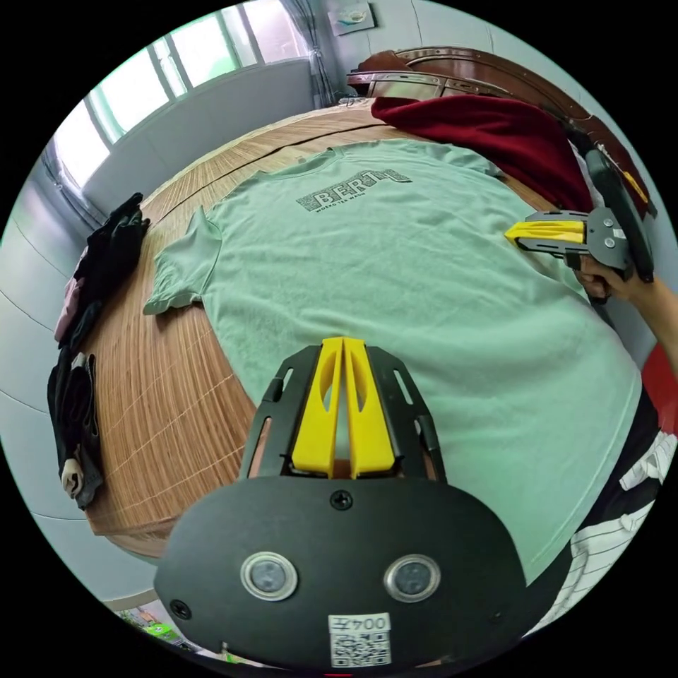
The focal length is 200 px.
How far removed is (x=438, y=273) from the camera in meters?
0.230

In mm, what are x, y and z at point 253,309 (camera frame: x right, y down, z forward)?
(-112, -45, 240)

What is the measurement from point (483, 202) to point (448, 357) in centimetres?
34.4

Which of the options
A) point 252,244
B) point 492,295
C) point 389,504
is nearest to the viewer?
point 389,504

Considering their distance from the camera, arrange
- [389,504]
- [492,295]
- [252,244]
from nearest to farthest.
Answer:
[389,504], [492,295], [252,244]

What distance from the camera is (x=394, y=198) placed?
29.4cm

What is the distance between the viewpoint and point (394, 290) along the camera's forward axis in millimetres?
228

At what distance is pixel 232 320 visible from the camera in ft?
0.780

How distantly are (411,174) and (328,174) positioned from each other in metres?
0.186

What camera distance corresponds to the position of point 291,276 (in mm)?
251

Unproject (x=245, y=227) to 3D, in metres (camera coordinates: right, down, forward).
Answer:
(-0.178, -0.219, 0.310)

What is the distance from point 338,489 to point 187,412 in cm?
25.6

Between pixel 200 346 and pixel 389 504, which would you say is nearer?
pixel 389 504

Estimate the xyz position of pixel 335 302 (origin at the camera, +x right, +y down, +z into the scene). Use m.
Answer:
(-0.005, -0.049, 0.230)

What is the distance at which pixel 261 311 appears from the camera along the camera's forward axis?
0.777ft

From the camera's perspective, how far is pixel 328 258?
0.838ft

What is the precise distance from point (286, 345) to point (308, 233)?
184mm

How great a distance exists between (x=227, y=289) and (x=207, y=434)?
0.199 m

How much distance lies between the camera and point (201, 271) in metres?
0.277

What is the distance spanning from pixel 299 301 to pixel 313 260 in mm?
67

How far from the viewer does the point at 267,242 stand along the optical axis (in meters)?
0.284
